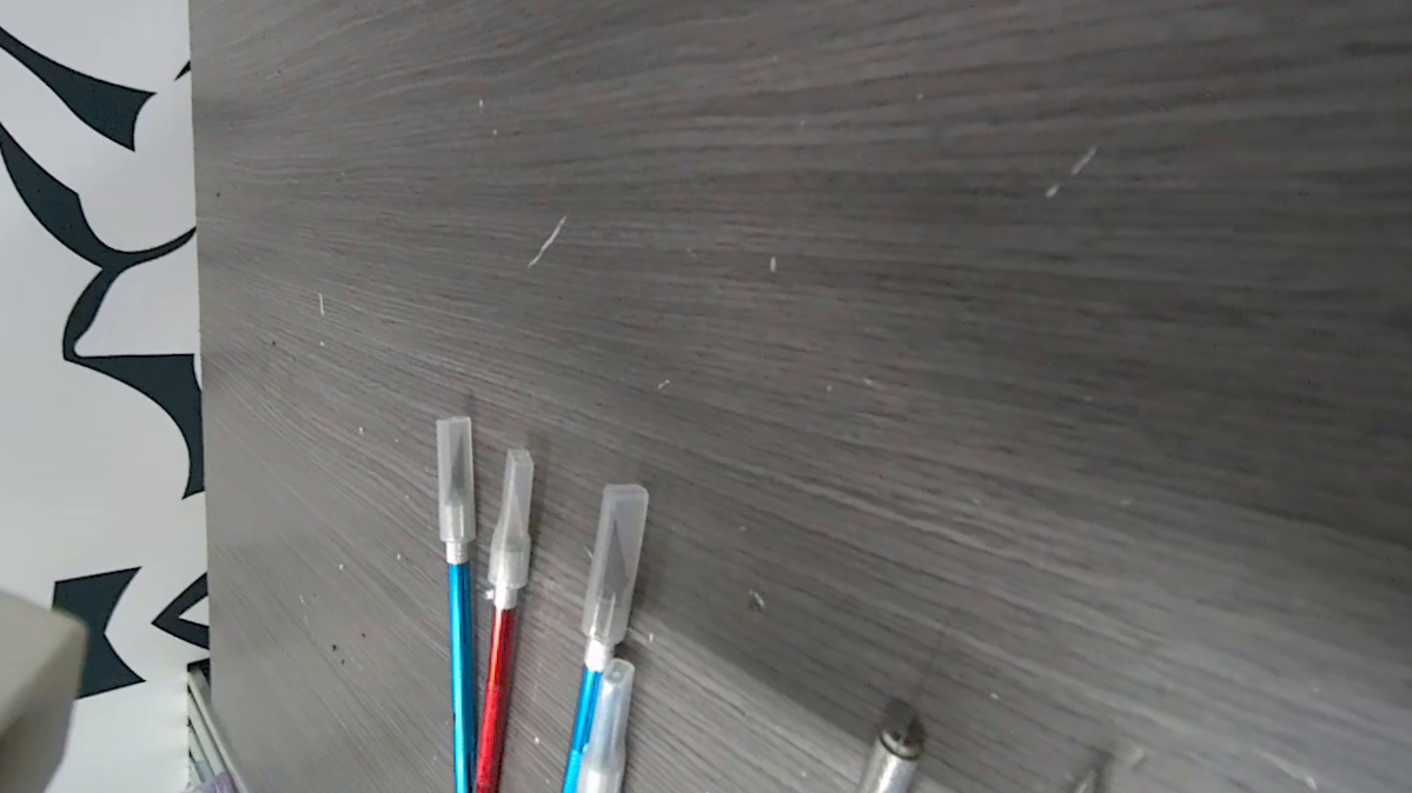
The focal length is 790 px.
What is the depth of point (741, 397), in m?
0.184
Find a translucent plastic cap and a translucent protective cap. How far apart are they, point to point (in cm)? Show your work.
Translucent plastic cap: pixel (618, 546), depth ≈ 21.0 cm
Translucent protective cap: pixel (453, 433), depth ≈ 27.4 cm
Offset across the image ≈ 6.0 cm
Depth offset = 27.4 - 21.0 = 6.4 cm
Straight-line distance = √(offset across the image² + depth offset²) = √(6.0² + 6.4²) = 8.8 cm
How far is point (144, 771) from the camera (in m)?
0.659
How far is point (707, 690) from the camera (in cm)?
19.9
